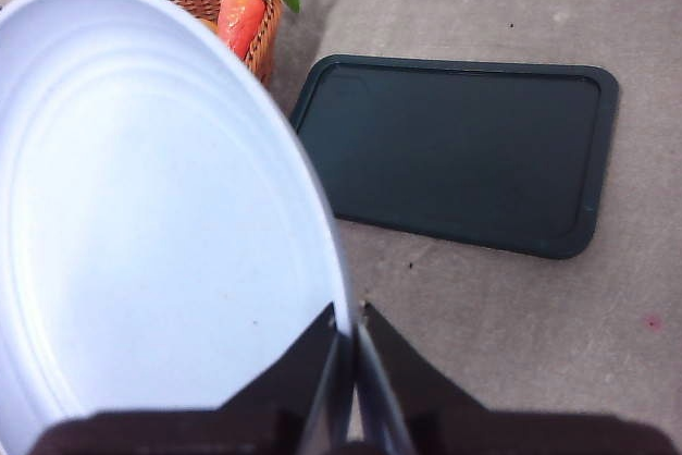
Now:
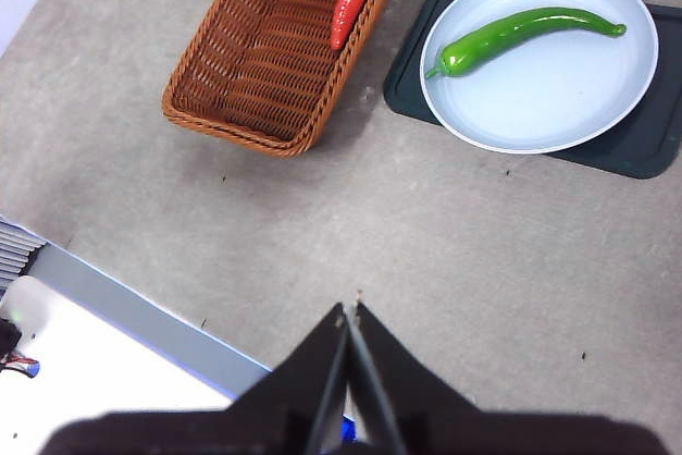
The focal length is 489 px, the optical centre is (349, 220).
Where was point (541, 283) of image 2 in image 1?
hidden
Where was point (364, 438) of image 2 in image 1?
on the gripper
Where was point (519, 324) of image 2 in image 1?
out of view
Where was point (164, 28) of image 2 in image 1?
hidden
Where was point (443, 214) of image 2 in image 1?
hidden
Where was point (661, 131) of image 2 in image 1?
[574, 201]
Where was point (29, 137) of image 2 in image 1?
out of view
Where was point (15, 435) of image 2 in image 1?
out of view
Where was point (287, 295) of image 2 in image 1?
hidden
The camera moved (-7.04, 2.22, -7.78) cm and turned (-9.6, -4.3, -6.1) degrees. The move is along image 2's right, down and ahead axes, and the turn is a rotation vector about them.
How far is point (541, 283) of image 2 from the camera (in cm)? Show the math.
Match in image 1: hidden, so can't triangulate
Estimated depth ≈ 40.6 cm
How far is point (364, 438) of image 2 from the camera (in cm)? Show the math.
Match in image 1: it moves with the camera, so can't triangulate
Estimated depth ≈ 10.4 cm
